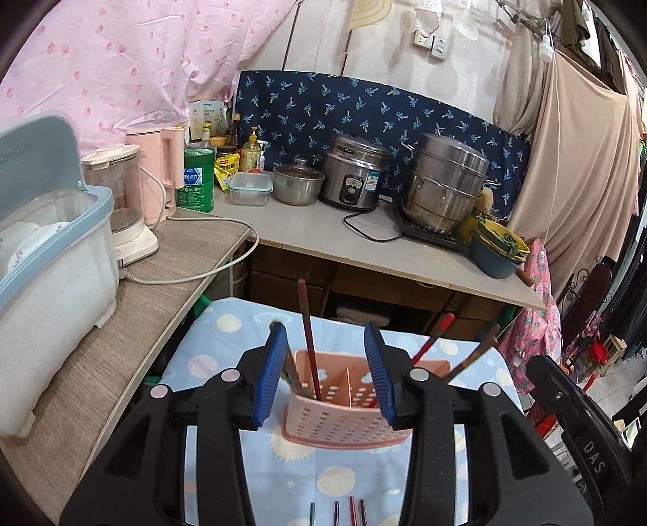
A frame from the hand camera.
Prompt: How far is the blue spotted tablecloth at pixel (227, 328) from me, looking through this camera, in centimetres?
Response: approx. 42 cm

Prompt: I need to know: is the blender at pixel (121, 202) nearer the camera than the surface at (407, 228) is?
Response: yes

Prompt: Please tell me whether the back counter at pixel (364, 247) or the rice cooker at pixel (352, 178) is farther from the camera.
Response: the rice cooker

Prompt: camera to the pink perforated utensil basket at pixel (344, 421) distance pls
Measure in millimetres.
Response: approx. 221 mm

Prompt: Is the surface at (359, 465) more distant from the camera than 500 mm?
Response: no

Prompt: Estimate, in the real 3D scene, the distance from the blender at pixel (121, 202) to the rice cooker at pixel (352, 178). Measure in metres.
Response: approx. 0.71 m

